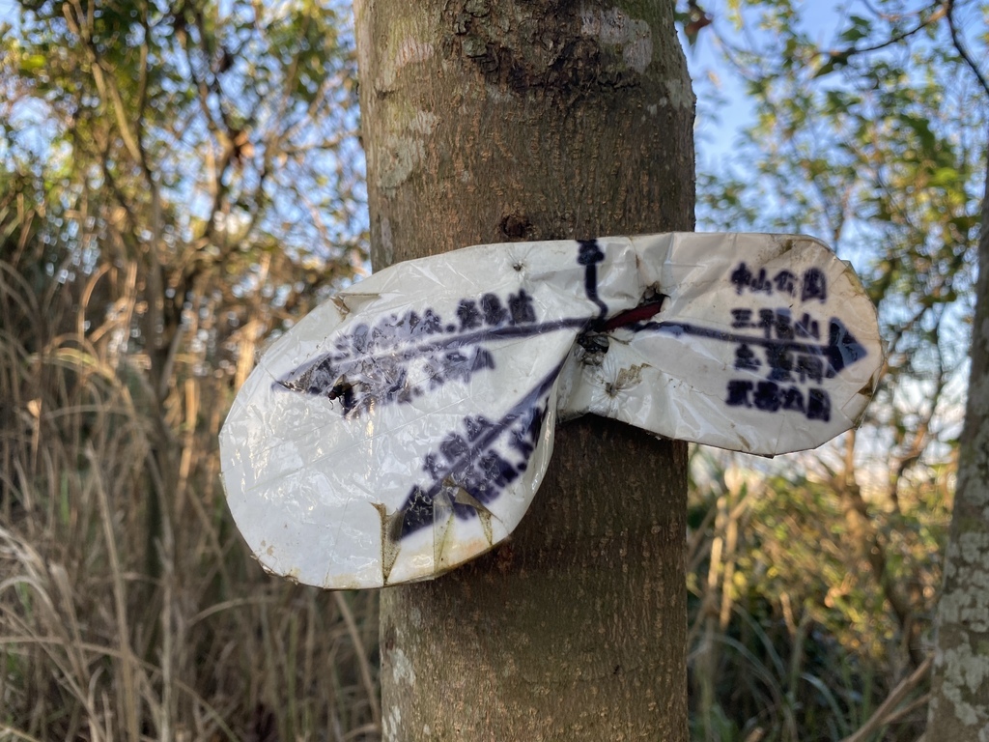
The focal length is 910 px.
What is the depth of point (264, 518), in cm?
32.8
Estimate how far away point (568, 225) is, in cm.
33.2
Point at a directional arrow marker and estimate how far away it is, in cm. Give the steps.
Pixel: (518, 362)
Edges: (225, 470), (863, 293)
Span in pixels = √((863 − 225)² + (470 − 293)²) = 662 px
Physical span ≈ 24.0 cm
Depth = focal length × physical span / span in pixels = 910 × 24.0 / 662 = 33.0 cm
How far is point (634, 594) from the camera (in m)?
0.329
